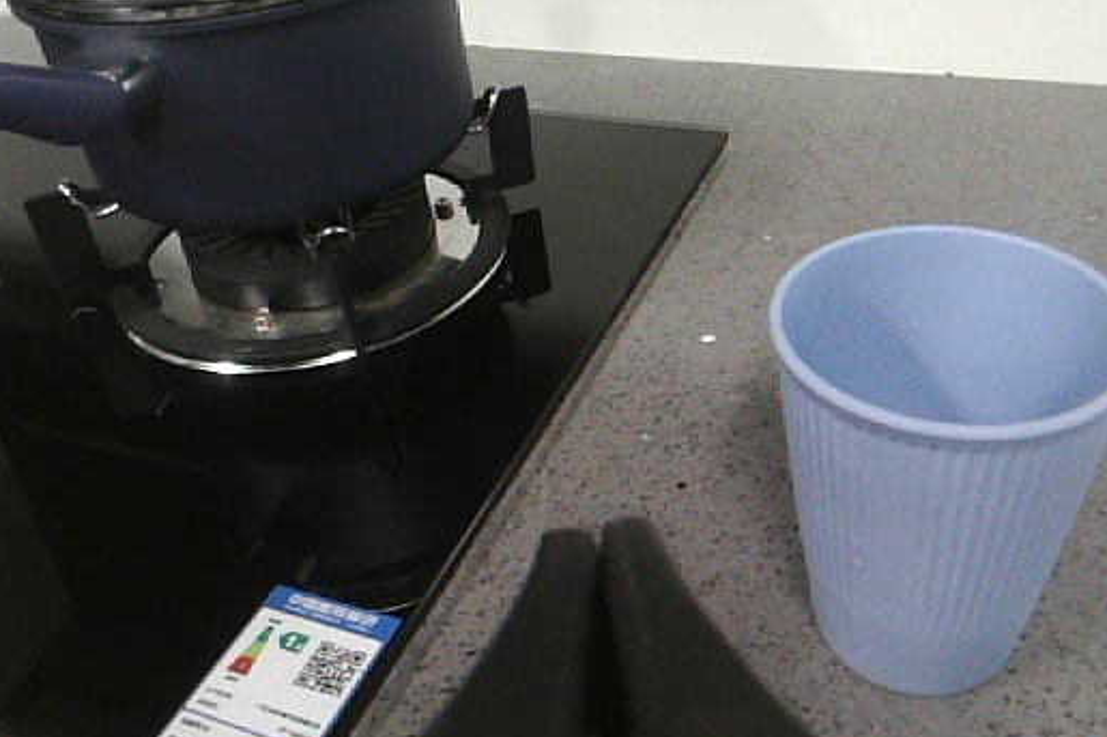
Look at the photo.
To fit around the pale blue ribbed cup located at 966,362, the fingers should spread 2.8 in.
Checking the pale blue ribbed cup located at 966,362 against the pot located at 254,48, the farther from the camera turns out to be the pot.
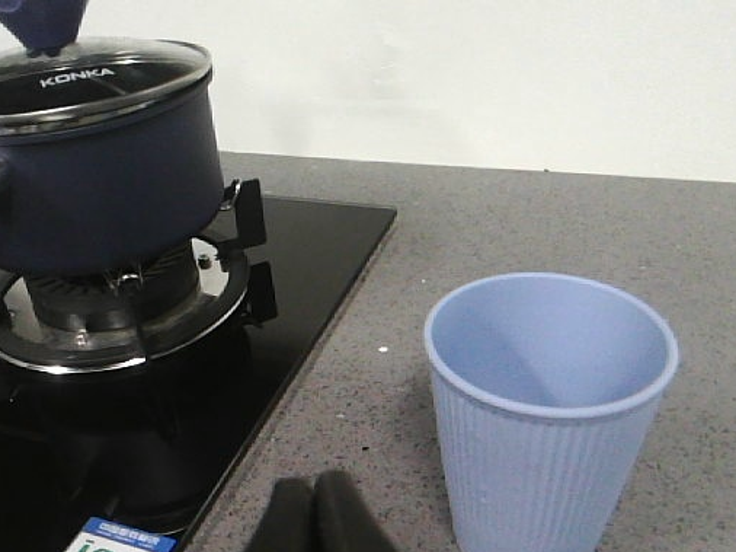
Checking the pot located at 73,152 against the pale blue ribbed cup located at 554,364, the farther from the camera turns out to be the pot.
